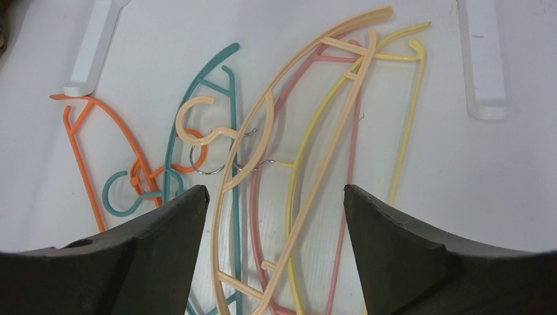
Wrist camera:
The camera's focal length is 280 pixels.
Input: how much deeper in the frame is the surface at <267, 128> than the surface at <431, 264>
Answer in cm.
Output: around 27.0 centimeters
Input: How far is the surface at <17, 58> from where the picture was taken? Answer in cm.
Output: around 47.4 centimeters
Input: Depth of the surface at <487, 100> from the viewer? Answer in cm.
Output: around 30.0 centimeters
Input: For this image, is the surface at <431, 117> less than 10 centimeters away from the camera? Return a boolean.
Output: false
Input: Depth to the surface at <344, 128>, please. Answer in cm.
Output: around 34.3 centimeters
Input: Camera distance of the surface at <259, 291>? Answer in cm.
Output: around 30.5 centimeters
